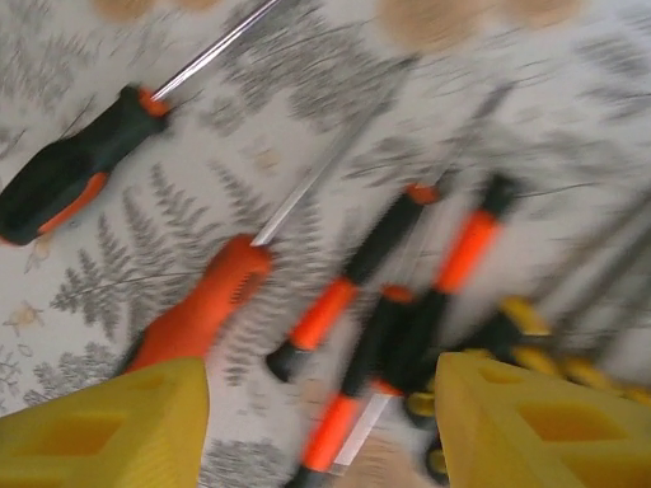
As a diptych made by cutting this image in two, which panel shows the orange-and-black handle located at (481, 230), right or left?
Right
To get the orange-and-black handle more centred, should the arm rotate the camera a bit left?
No
